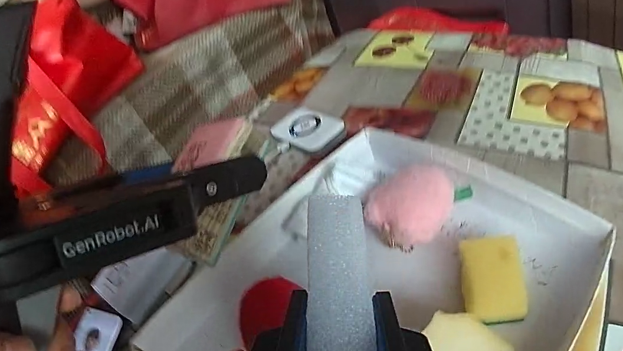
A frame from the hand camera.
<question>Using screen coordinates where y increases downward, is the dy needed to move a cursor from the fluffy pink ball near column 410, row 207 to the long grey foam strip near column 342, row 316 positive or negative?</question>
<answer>positive</answer>
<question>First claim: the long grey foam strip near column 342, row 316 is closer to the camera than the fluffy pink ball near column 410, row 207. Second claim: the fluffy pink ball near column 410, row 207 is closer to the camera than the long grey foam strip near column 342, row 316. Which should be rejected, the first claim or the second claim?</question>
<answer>the second claim</answer>
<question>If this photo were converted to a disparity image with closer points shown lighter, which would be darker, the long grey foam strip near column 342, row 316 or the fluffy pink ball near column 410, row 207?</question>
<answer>the fluffy pink ball</answer>
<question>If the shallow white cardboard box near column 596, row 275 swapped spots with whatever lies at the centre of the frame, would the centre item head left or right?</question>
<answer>right</answer>
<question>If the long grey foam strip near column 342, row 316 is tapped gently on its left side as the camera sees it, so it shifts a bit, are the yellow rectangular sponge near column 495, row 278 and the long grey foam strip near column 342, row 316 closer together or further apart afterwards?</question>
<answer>closer together</answer>
